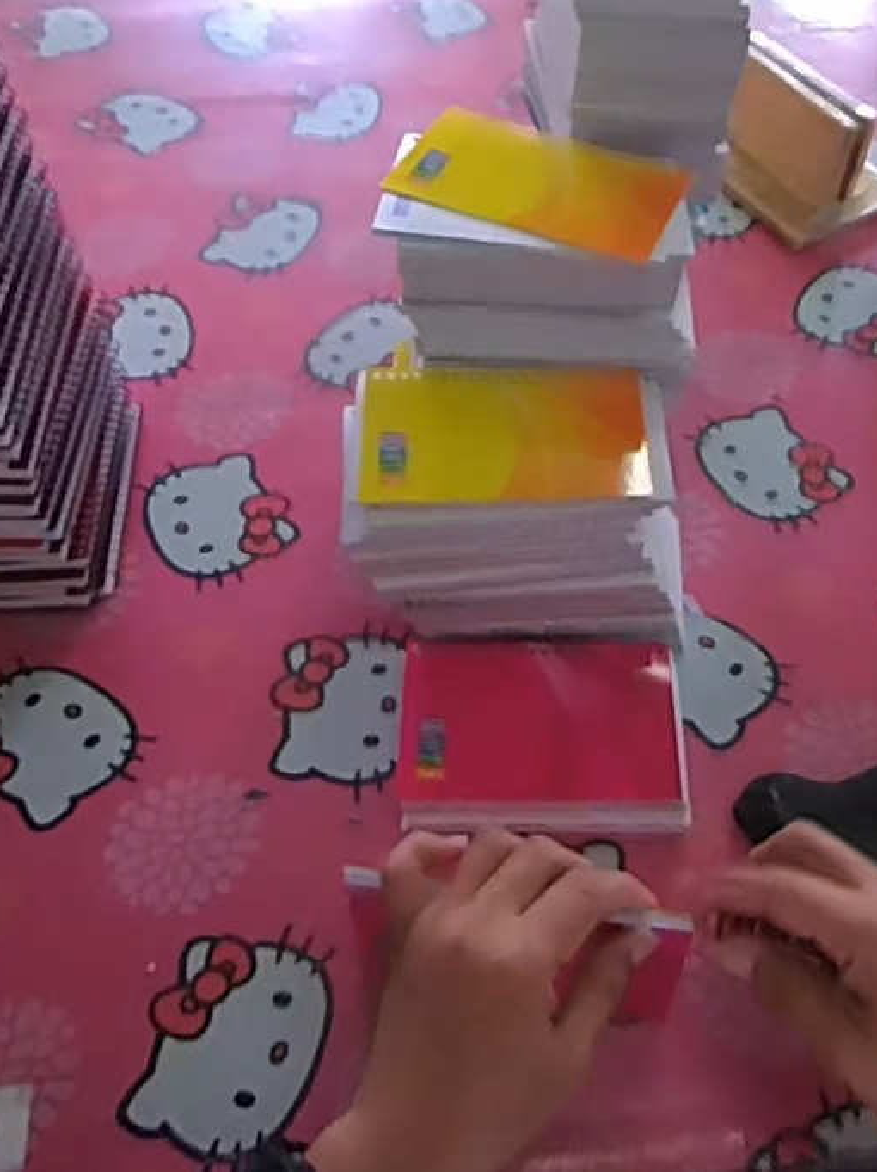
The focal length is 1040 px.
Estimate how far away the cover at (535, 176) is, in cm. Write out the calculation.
Edges: (399, 157), (666, 227)
Physical size ≈ 13.0 cm
Size in pixels = √((666 - 399)² + (227 - 157)²) = 276 px
Depth = focal length · physical size / size in pixels = 1040 · 13.0 / 276 = 49.0 cm
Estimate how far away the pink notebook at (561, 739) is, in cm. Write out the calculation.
Edges: (397, 742), (684, 742)
Physical size ≈ 13.8 cm
Size in pixels = 684 - 397 = 287 px
Depth = focal length · physical size / size in pixels = 1040 · 13.8 / 287 = 50.0 cm
